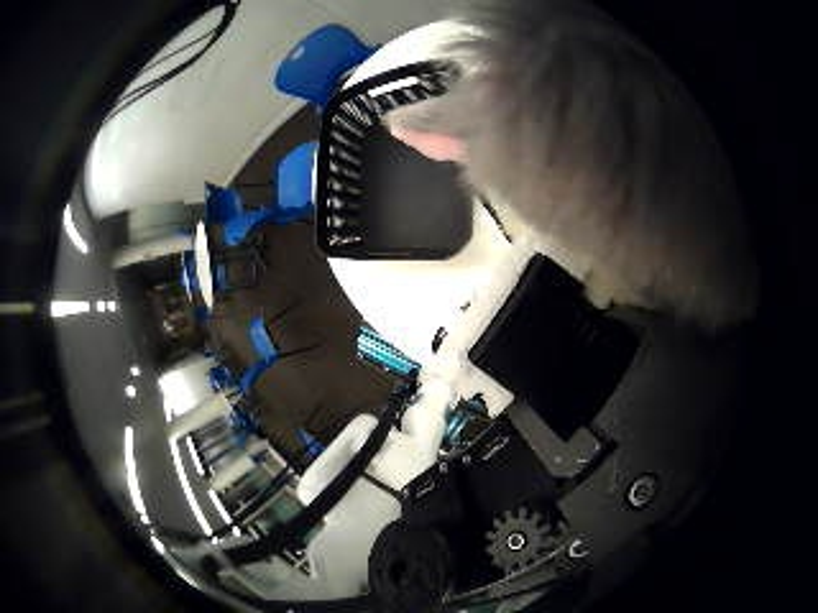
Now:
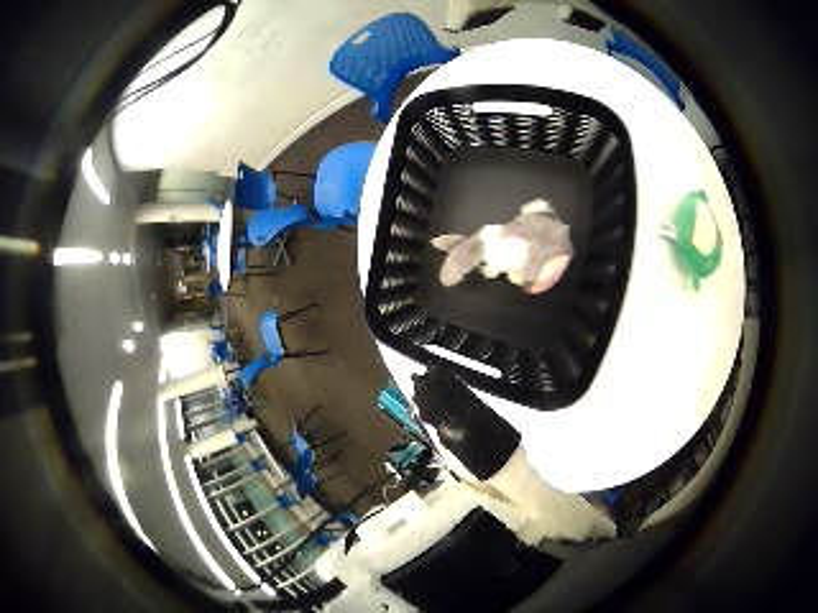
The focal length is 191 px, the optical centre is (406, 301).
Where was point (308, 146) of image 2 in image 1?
[264, 158]
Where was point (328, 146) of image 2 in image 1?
[282, 154]
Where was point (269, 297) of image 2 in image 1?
[253, 308]
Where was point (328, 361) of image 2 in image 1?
[320, 355]
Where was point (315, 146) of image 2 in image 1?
[271, 157]
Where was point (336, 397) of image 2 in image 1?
[334, 389]
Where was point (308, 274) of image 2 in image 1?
[285, 276]
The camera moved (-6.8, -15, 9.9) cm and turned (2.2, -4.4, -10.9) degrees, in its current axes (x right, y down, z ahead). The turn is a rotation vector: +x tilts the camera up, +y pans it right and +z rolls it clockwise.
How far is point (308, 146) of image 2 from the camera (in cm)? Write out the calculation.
Match in image 1: (264, 158)
Lens distortion: too large to triangulate
Estimated depth ≈ 200.1 cm
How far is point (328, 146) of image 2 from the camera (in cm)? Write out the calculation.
Match in image 1: (282, 154)
Lens distortion: too large to triangulate
Estimated depth ≈ 177.8 cm
